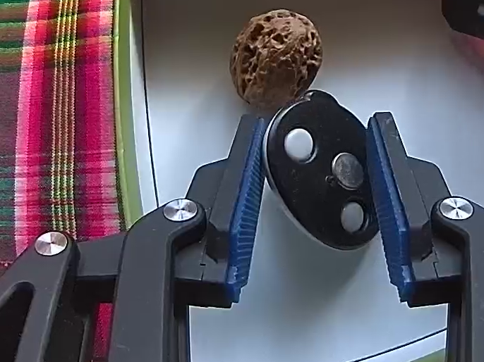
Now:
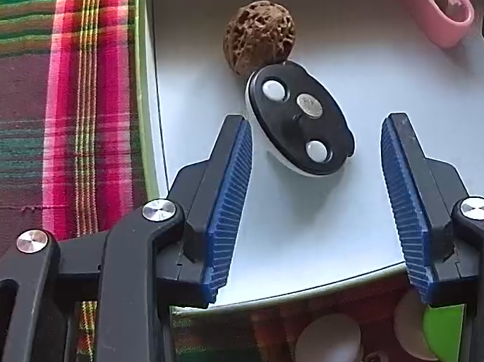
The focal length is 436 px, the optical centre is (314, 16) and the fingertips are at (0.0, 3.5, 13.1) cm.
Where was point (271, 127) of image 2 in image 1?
[292, 194]
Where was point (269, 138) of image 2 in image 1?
[288, 208]
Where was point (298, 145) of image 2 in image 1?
[328, 215]
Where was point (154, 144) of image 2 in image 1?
[141, 187]
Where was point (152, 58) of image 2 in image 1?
[140, 78]
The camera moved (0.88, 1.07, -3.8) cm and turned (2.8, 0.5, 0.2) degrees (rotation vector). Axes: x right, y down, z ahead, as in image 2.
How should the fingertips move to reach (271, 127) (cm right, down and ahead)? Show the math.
In image 1: (292, 194)
Lens distortion: significant, but it mostly cancels in the depth
With the camera's turn undone = (292, 194) rotated by (-2.8, -0.5, -0.2) degrees = (288, 220)
Parallax in y = 220 - 127 = 93 px
Pixels from centre = 220 - 16 = 204 px
Depth = (focal length · move down - pixels from centre · move ahead) / parallax = (436 · 1.07 - 204 · (-3.8)) / 93 = (466.52 - (-775.2)) / 93 = 1241.72 / 93 = 13.4 cm
Right of the camera = (x - centre x) · depth / focal length = (271 - 314) · 13.4 / 436 = -1.3 cm
Down from the camera = (y - centre y) · depth / focal length = (127 - 16) · 13.4 / 436 = 3.4 cm
From the fingertips = (right, down, depth) - fingertips = (-1.3, 3.4, 13.4) - (0.0, 3.5, 13.1) = (-1.3, -0.1, 0.3) cm
Would the fingertips close on that exact spot? yes
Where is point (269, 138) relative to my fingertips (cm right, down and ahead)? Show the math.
In image 1: (288, 208)
Lens distortion: significant, but it mostly cancels in the depth
With the camera's turn undone = (288, 208) rotated by (-2.8, -0.5, -0.2) degrees = (284, 234)
Parallax in y = 234 - 138 = 96 px
Pixels from centre = 234 - 16 = 218 px
Depth = (focal length · move down - pixels from centre · move ahead) / parallax = (436 · 1.07 - 218 · (-3.8)) / 96 = (466.52 - (-828.4)) / 96 = 1294.92 / 96 = 13.5 cm
Right of the camera ≈ -1.5 cm
Down from the camera ≈ 3.9 cm
From the fingertips = (right, down, depth) - fingertips = (-1.5, 3.9, 13.5) - (0.0, 3.5, 13.1) = (-1.5, 0.4, 0.4) cm
Would the fingertips close on that exact spot? yes
